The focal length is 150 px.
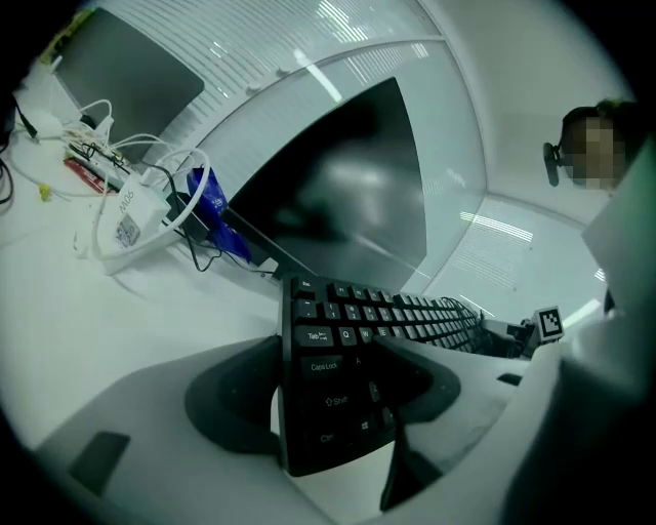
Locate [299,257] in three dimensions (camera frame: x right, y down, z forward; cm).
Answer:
(-4.4, -0.8, 23.7)

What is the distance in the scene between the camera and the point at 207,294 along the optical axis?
0.618 ft

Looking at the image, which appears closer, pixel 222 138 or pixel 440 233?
pixel 222 138

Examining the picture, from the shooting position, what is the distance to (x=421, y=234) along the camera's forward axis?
47.8 cm

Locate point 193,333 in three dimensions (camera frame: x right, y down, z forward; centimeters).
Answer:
(-14.5, 7.7, 12.7)

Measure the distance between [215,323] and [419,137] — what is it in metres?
0.874

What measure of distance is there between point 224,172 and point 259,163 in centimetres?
9.2

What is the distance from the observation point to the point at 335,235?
0.853 ft

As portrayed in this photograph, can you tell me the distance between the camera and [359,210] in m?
0.264

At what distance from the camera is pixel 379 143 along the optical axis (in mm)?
217

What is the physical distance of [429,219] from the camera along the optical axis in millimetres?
718

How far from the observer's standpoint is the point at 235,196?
148 mm

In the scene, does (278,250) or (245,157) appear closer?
(278,250)

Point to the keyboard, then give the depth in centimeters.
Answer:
(329,395), 8.2 centimeters

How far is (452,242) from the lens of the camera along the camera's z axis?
944 millimetres

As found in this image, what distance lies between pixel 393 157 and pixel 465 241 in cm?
118.1

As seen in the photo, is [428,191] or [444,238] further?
[444,238]

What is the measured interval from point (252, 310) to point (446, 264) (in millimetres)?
1251
